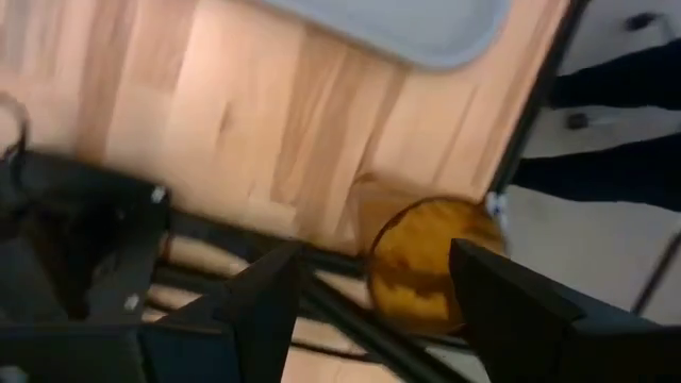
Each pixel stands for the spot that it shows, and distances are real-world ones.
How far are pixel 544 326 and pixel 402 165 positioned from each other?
0.293 meters

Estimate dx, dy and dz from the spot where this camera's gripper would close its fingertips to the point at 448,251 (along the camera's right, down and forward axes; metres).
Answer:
(0.055, 0.016, 0.104)

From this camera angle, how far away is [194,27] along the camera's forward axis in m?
0.290

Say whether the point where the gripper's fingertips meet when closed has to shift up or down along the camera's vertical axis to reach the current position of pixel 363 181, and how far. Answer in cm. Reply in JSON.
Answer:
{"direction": "up", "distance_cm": 3.3}

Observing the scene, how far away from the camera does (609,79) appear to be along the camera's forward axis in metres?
0.891

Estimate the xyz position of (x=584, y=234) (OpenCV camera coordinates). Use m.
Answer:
(0.942, 0.153, 1.335)

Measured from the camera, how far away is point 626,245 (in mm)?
1373

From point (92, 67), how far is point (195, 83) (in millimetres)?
83

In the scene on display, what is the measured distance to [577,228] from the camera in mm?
1321

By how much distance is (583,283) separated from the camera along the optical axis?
54.77 inches

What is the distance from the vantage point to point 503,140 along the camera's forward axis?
0.362 meters

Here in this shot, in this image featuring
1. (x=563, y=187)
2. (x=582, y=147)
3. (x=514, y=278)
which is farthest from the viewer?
(x=582, y=147)

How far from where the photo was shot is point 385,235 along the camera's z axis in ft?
0.695

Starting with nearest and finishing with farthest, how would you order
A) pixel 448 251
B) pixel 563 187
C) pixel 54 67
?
1. pixel 448 251
2. pixel 54 67
3. pixel 563 187

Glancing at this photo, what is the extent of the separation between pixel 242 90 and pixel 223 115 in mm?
28

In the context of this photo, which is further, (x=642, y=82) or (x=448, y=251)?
(x=642, y=82)

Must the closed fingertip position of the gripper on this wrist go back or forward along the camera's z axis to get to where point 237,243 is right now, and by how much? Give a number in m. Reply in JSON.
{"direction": "forward", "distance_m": 0.213}

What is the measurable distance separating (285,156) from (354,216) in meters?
0.092

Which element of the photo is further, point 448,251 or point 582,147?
point 582,147

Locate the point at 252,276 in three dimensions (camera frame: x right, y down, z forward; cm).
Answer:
(-2.1, 1.8, 7.9)

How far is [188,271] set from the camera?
1.101 ft

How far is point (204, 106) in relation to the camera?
308mm

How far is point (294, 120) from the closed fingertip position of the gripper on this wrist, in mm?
238

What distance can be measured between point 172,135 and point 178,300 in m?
0.163

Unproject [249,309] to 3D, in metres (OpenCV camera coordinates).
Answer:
(-0.017, 0.021, 0.064)

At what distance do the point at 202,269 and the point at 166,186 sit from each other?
3.52 inches

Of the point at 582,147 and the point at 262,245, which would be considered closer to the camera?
the point at 262,245
